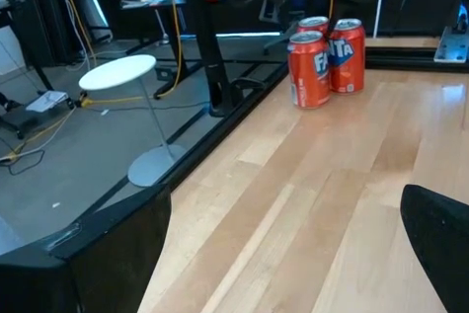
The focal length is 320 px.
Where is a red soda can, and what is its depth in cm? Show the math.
Location: (348, 35)
Edge pixels: (347, 19), (347, 93)
Size in the image = 93 − 19 = 74 px
True size ≈ 12.7 cm
Depth = focal length × true size / size in the image = 320 × 12.7 / 74 = 54.9 cm
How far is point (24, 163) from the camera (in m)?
2.64
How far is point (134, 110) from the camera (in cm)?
307.7
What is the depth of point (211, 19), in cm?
240.5
